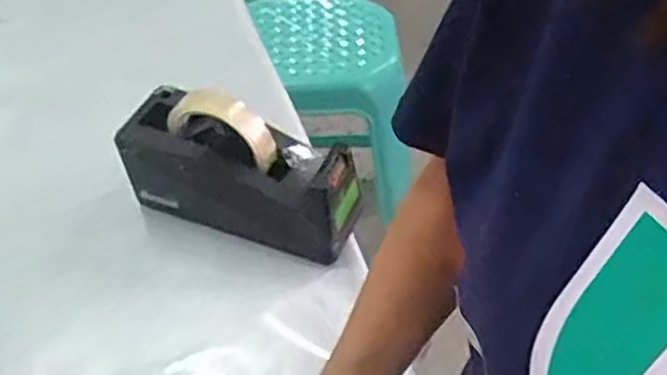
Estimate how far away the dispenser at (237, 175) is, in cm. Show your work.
Opposite edges: (118, 130), (359, 210)
True size: about 22.5 cm
Size in pixels = sqrt((359 - 118)^2 + (210 - 130)^2) = 254 px
Focal length: about 710 px
Depth = focal length * true size / size in pixels = 710 * 22.5 / 254 = 62.9 cm
